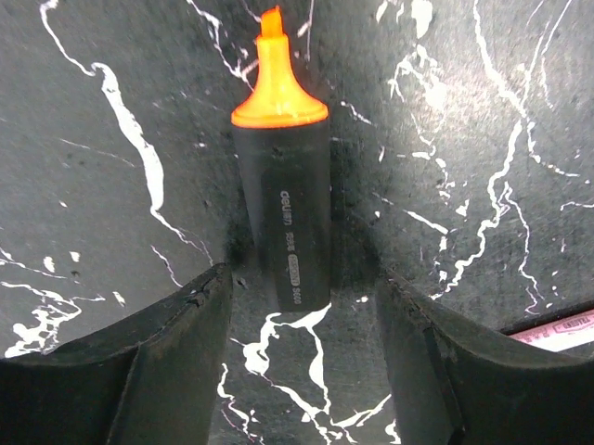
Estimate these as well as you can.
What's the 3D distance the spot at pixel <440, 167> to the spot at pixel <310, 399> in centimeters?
12.8
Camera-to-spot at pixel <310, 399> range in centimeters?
19.3
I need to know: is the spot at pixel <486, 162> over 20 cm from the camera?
No
